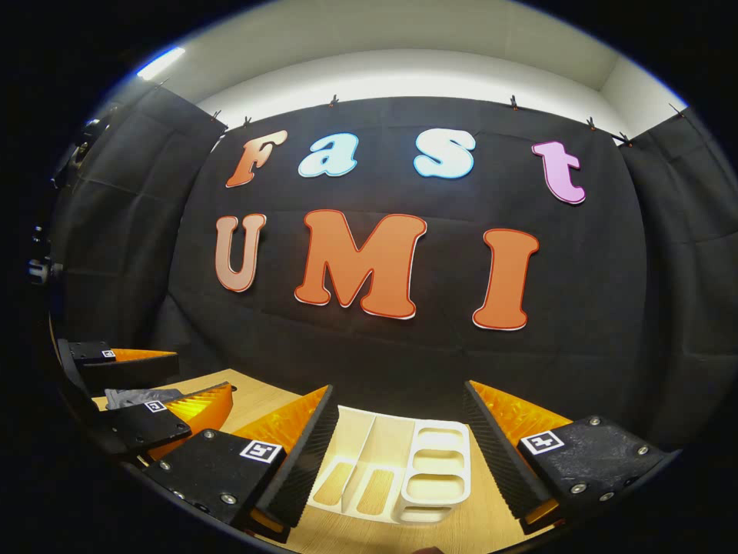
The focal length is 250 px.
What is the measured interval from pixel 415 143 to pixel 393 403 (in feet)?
3.043

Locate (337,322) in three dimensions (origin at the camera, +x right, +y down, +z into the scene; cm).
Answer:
(-9.3, 15.0, 71.4)

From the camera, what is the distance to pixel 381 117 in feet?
2.299

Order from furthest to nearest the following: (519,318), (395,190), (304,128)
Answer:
(304,128) > (395,190) > (519,318)

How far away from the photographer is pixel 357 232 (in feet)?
2.281

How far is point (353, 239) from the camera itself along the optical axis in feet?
2.288

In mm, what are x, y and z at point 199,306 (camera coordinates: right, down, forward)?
(-746, 139, 887)

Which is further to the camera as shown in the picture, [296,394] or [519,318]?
[296,394]

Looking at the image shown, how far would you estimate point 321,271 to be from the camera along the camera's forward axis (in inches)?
28.40

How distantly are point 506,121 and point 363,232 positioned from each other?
0.668m

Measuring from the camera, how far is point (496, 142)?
0.588m

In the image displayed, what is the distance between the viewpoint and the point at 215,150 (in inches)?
35.64

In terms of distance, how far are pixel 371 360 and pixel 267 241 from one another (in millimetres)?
551

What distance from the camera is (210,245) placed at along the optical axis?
87.0 centimetres

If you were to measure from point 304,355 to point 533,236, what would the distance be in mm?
802

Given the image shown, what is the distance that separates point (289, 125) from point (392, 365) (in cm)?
109.0

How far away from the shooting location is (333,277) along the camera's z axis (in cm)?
71.2

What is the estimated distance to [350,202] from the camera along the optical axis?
2.319 ft

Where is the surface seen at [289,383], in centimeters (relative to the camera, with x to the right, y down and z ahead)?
(-29.2, 42.5, 77.4)

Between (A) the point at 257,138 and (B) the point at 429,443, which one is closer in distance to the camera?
(B) the point at 429,443

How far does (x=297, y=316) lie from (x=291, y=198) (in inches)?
17.37

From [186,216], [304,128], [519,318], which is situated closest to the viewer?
[519,318]

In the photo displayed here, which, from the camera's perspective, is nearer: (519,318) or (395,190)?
(519,318)
